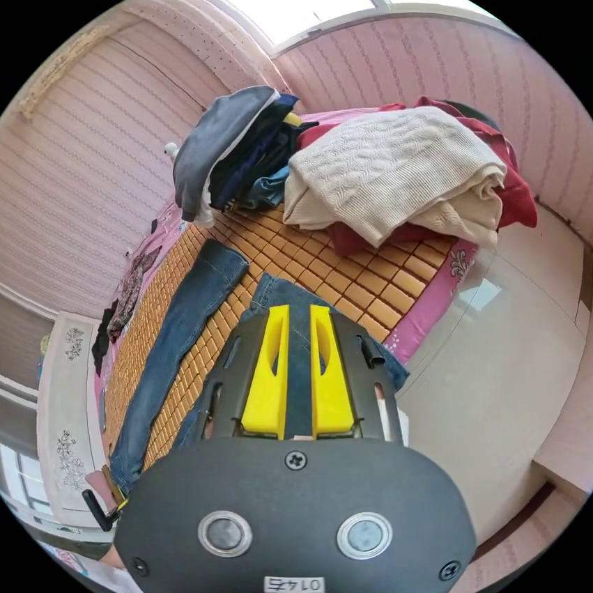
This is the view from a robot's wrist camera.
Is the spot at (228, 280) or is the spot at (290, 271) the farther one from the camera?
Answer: The spot at (228, 280)
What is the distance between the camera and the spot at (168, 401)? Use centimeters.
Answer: About 41.5 centimeters
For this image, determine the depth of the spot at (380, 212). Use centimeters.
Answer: About 21.8 centimeters
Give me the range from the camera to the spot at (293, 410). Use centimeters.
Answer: About 23.5 centimeters
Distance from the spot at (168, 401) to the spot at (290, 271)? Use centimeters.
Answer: About 47.8 centimeters
